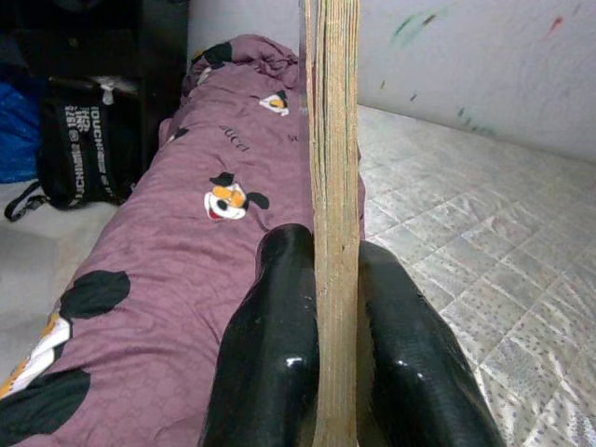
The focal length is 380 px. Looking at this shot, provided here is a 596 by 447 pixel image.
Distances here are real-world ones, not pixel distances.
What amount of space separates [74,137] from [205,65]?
0.441m

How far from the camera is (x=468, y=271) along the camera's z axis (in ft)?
2.396

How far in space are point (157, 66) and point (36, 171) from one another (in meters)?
0.502

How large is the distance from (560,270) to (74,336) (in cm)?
89.7

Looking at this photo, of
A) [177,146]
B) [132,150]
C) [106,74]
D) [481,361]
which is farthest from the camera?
[132,150]

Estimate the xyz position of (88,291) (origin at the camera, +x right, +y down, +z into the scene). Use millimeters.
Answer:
(-278, 93, 495)

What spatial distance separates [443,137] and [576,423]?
0.937 meters

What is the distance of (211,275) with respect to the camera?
556 millimetres

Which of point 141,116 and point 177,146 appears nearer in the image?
point 177,146

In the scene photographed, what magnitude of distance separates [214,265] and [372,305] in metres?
0.524

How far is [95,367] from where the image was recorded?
0.414 meters

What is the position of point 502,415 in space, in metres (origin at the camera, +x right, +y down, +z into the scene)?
(0.273, 0.262, 0.503)

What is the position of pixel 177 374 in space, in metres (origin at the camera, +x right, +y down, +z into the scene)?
(-0.138, 0.173, 0.423)

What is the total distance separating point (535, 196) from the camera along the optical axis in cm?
106.4

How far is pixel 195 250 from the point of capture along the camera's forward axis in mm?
581

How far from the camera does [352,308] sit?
0.077m

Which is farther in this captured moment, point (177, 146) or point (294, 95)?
point (294, 95)

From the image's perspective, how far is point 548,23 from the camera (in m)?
1.173

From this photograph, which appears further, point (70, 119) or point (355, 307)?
point (70, 119)

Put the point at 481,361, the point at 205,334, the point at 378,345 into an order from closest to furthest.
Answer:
the point at 378,345 → the point at 205,334 → the point at 481,361

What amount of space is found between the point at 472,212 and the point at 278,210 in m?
0.502

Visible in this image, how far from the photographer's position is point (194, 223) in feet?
2.089

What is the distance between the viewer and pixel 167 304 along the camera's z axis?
0.498m
